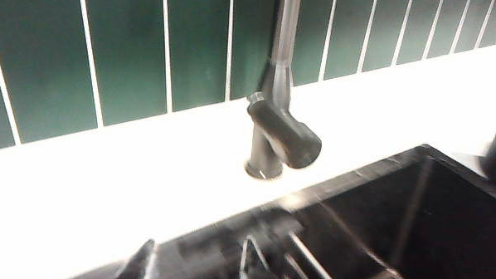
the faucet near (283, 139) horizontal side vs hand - right
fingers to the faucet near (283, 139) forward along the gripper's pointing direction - 22 centimetres
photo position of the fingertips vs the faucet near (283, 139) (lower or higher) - lower
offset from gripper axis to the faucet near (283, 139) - 5 centimetres right; 12 centimetres down
